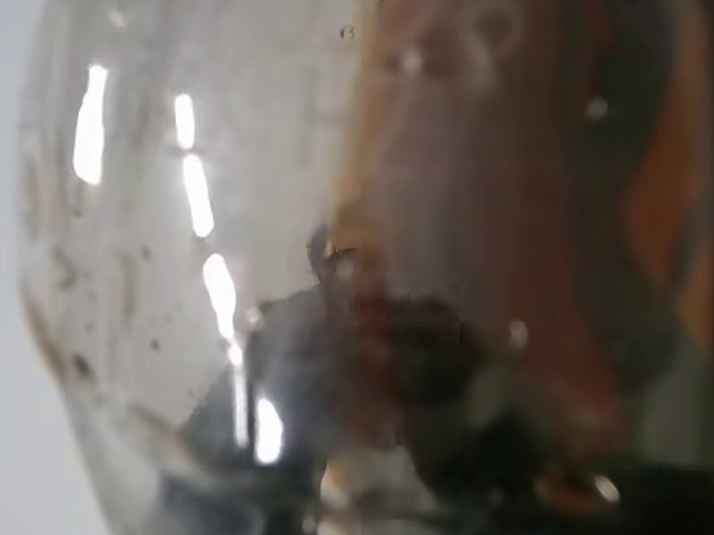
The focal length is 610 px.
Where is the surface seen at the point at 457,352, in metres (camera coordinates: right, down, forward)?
(0.017, 0.015, 0.107)

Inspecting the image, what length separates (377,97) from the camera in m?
0.171

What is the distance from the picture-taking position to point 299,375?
9.5 cm

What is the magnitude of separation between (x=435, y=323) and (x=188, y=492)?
68mm

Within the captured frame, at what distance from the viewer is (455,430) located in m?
0.076

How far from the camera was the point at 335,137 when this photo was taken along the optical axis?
17.4cm

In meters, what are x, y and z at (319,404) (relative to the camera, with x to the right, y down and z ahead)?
(-0.005, 0.019, 0.084)

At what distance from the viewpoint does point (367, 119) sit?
6.72 inches

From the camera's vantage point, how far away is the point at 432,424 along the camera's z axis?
7.7 centimetres

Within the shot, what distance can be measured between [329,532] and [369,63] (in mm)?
141

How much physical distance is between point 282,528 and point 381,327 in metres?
0.051

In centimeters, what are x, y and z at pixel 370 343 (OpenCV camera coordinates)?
(0.2, 1.3, 10.2)

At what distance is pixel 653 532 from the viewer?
0.216 feet

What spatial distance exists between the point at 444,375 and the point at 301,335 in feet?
0.103

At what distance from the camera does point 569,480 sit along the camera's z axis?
0.065 meters

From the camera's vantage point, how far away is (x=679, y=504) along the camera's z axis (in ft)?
0.232

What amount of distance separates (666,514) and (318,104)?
14.2 cm
